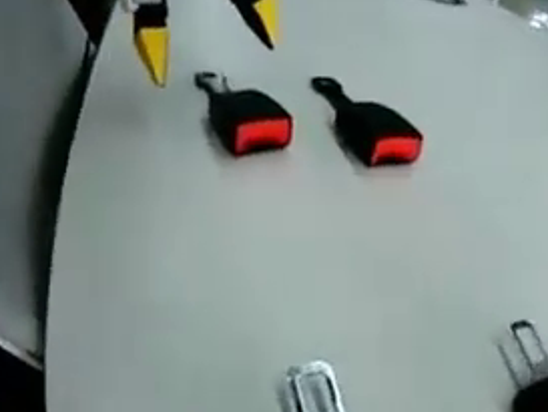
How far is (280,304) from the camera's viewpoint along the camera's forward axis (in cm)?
22.8

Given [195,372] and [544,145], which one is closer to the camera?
[195,372]

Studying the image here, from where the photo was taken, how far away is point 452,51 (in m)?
0.62

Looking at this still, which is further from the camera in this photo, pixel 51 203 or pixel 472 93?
pixel 472 93

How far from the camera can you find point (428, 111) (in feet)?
1.40

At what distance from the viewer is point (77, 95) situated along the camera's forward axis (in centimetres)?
42.3

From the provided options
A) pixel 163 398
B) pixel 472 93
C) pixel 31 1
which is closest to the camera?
pixel 163 398

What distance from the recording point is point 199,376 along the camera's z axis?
0.19m

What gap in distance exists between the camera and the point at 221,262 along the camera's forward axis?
24.7 cm

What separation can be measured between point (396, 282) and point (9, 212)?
10.22 inches

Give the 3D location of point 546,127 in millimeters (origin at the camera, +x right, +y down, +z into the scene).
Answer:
(352, -126, 477)

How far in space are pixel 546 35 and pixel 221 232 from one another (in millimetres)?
1297

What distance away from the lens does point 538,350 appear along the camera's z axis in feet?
0.72

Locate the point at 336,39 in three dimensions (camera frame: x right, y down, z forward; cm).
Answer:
(8.1, -23.7, 56.0)

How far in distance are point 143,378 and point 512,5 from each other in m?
5.89

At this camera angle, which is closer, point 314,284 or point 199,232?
point 314,284

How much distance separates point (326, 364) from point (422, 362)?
0.06 meters

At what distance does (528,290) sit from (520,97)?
1.299ft

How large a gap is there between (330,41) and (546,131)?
0.30 metres

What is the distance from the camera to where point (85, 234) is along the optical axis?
0.26 metres

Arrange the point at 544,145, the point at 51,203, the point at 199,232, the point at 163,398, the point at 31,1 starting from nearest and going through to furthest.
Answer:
the point at 163,398 < the point at 199,232 < the point at 51,203 < the point at 31,1 < the point at 544,145

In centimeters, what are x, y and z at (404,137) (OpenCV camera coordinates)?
(10.0, -5.7, 32.1)

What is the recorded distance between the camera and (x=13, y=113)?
297 mm
